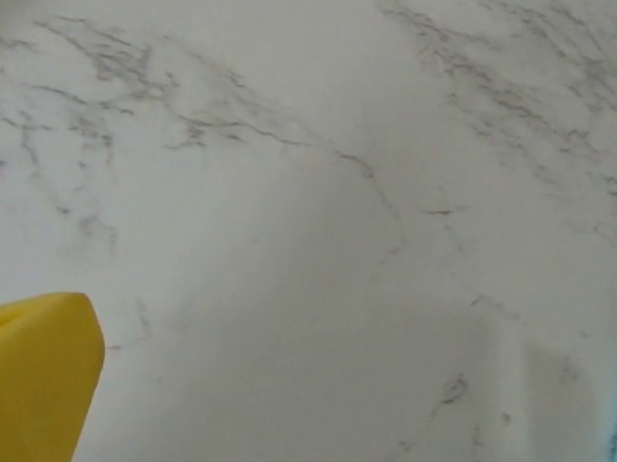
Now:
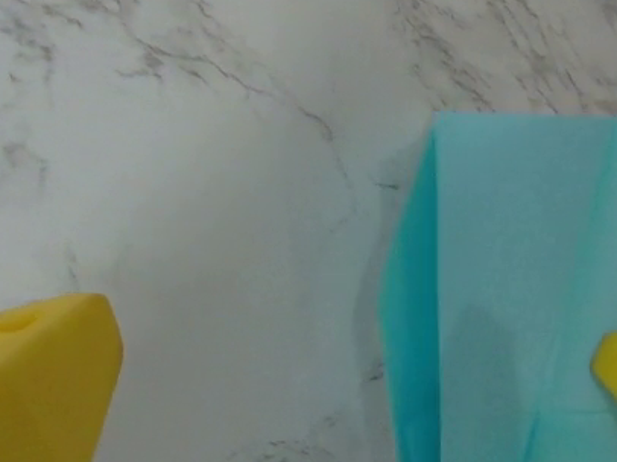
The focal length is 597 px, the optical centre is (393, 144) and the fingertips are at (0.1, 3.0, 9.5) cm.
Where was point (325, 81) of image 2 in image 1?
[359, 123]
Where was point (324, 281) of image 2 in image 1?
[381, 310]
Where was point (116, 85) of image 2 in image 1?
[166, 158]
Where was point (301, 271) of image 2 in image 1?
[356, 302]
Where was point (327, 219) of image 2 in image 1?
[377, 251]
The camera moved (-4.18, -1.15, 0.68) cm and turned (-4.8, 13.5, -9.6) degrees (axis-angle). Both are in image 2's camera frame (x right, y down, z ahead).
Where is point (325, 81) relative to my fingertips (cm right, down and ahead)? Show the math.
Same point in image 1: (359, 123)
Lens distortion: small
Without the rotation = (359, 123) rotated by (4.8, -13.5, 9.6) degrees = (222, 53)
Shift in x = 222 - 325 = -103 px
Pixels from centre = 222 - 393 = -171 px
Depth = (focal length × move right - pixels from centre × move ahead) / shift = (597 × (-4.18) - (-171) × 0.68) / (-103) = (-2495.46 - (-116.28)) / (-103) = -2379.18 / (-103) = 23.1 cm
Right of the camera = (x - centre x) × depth / focal length = (325 - 393) × 23.1 / 597 = -2.6 cm
Down from the camera = (y - centre y) × depth / focal length = (81 - 144) × 23.1 / 597 = -2.4 cm
From the fingertips = (right, down, depth) - fingertips = (-2.6, -2.4, 23.1) - (0.1, 3.0, 9.5) = (-2.7, -5.4, 13.6) cm
Would the fingertips close on that exact spot? no
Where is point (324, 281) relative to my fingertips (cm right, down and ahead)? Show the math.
Same point in image 1: (381, 310)
Lens distortion: small
Without the rotation = (381, 310) rotated by (4.8, -13.5, 9.6) degrees = (215, 246)
Shift in x = 215 - 324 = -109 px
Pixels from centre = 215 - 393 = -178 px
Depth = (focal length × move right - pixels from centre × move ahead) / shift = (597 × (-4.18) - (-178) × 0.68) / (-109) = (-2495.46 - (-121.04)) / (-109) = -2374.42 / (-109) = 21.8 cm
Right of the camera = (x - centre x) × depth / focal length = (324 - 393) × 21.8 / 597 = -2.5 cm
Down from the camera = (y - centre y) × depth / focal length = (281 - 144) × 21.8 / 597 = 5.0 cm
From the fingertips = (right, down, depth) - fingertips = (-2.5, 5.0, 21.8) - (0.1, 3.0, 9.5) = (-2.6, 2.0, 12.3) cm
Would the fingertips close on that exact spot? no
